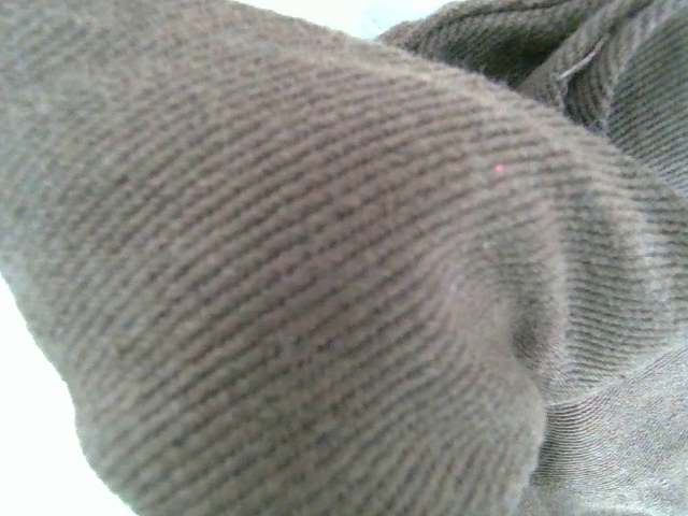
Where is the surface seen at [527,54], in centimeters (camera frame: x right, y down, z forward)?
(3.7, -4.1, 8.3)

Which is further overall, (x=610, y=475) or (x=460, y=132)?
(x=610, y=475)

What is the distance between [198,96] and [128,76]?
0.038 ft

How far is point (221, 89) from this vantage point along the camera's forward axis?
61 millimetres

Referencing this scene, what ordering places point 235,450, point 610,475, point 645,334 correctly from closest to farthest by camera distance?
point 235,450 < point 645,334 < point 610,475

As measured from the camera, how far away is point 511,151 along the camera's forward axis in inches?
2.49

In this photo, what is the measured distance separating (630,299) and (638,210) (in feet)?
0.05

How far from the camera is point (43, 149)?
5.9cm

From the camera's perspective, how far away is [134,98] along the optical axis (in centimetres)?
6.1

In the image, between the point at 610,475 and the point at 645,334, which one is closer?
the point at 645,334

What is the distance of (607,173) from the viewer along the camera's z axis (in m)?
0.07

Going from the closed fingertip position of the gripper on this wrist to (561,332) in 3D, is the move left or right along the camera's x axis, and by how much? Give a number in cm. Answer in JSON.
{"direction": "right", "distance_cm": 3.5}

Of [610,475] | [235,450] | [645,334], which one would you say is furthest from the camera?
[610,475]

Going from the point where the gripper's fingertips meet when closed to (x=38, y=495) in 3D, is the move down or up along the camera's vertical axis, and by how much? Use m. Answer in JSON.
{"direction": "down", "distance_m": 0.047}

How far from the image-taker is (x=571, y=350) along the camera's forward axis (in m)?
0.07

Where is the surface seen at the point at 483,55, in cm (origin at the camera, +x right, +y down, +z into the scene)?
(2.8, -4.1, 8.4)

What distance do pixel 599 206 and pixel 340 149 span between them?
42 millimetres

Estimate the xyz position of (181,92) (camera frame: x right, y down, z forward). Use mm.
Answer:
(-24, -25, 61)

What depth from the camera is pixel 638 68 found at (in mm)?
79

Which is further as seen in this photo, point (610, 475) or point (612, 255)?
point (610, 475)

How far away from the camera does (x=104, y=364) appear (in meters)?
0.06

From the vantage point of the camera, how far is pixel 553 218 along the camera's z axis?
6.6 cm

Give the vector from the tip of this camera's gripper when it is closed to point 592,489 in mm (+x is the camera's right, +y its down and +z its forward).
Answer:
(69, 31, 22)

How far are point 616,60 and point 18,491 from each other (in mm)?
207

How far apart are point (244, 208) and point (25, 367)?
0.10 metres

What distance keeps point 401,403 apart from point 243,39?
60 millimetres

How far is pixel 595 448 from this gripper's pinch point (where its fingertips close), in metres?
0.07
